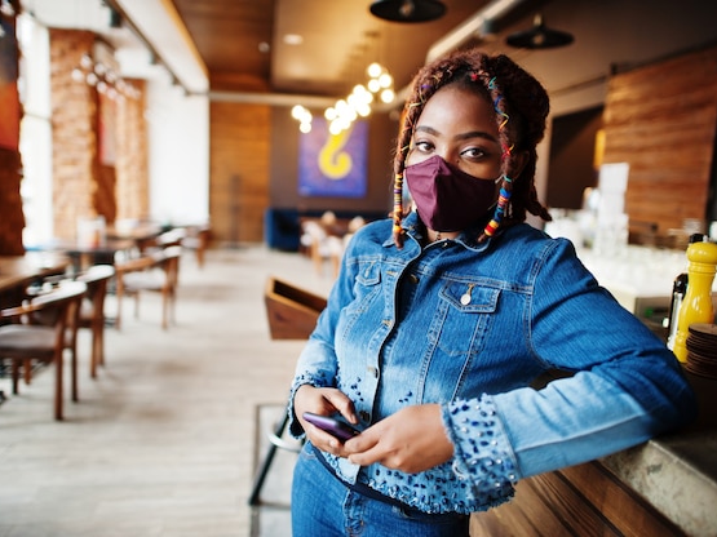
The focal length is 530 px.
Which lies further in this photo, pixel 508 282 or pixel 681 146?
pixel 681 146

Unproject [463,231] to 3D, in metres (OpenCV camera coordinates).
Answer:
(0.20, -0.07, 1.01)

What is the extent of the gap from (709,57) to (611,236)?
2.22 metres

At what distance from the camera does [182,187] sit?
529 inches

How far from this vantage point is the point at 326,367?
1.11 meters

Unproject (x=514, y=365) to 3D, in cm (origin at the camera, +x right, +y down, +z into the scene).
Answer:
(26, 16, 87)

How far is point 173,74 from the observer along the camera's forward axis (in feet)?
35.1

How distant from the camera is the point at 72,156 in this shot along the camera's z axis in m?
7.83

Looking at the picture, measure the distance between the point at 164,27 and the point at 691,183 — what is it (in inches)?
298

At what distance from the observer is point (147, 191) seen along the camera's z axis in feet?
43.4

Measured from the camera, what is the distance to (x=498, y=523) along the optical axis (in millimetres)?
1346

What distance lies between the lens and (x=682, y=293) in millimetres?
1293

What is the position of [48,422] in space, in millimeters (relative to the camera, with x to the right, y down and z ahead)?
(-1912, 952, 3251)

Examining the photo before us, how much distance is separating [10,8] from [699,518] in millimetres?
6094

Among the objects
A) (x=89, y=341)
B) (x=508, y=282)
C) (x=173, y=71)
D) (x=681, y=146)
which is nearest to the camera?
(x=508, y=282)

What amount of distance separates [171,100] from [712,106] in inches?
477

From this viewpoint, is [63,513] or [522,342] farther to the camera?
[63,513]

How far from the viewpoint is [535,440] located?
73 cm

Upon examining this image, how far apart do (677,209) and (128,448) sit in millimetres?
4362

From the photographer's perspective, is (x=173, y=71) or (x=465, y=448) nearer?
(x=465, y=448)

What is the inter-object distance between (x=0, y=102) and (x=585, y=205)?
18.7 ft

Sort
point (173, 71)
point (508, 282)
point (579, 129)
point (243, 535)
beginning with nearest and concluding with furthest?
point (508, 282) < point (243, 535) < point (579, 129) < point (173, 71)

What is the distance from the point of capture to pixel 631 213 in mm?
4932
